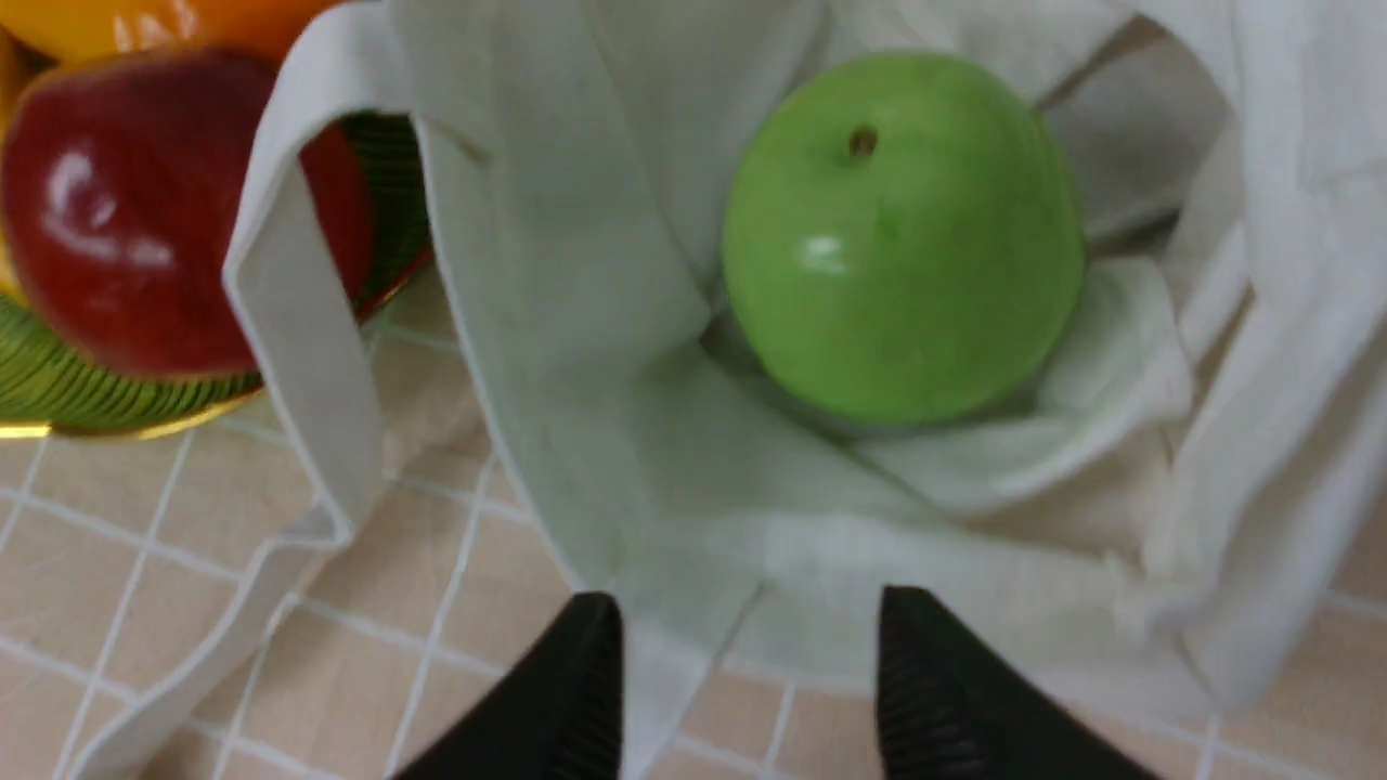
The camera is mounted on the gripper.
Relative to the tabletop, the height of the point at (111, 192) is 3.6 in.
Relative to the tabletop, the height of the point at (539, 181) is 2.3 in.
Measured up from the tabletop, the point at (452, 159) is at 3.4 in.
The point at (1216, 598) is 3.1 in above the tabletop.
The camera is 10.3 in above the tabletop.
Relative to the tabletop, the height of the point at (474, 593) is 0.0 in.
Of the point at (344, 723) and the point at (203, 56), the point at (344, 723) is lower.
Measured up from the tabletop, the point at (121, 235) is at 3.4 in.
